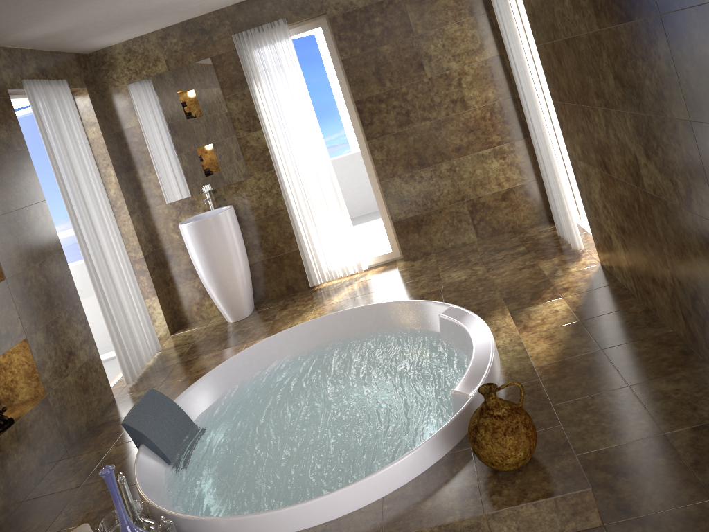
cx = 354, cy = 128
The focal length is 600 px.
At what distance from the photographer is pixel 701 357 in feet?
8.17

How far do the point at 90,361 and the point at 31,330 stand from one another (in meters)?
0.58

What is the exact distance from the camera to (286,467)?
251 centimetres

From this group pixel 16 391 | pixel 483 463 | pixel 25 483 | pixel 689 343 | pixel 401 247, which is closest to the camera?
pixel 483 463

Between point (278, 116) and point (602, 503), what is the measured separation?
12.1 feet

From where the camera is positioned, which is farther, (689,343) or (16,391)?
(16,391)

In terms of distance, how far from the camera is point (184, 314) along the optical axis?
5251mm

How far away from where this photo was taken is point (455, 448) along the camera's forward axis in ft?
7.24

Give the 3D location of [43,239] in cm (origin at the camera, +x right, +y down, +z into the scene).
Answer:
(-200, 71, 386)

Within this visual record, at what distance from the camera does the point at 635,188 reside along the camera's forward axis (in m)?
2.66

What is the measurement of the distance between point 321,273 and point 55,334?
209 centimetres

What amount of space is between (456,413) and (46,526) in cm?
203

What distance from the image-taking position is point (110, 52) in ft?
16.8

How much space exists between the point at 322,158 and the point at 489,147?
1.39 meters

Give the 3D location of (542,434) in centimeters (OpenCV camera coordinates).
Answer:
(67, 109, 213)

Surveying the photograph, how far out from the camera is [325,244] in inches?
199

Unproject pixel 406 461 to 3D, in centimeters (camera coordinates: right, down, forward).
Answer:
(18, 117, 211)

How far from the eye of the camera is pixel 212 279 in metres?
4.77

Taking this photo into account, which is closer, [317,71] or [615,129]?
[615,129]

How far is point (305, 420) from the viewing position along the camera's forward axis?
2824 millimetres

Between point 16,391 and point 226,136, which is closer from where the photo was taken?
point 16,391

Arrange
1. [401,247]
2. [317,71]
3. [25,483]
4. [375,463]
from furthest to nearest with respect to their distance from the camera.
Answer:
[317,71] → [401,247] → [25,483] → [375,463]

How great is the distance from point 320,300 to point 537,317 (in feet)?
6.42
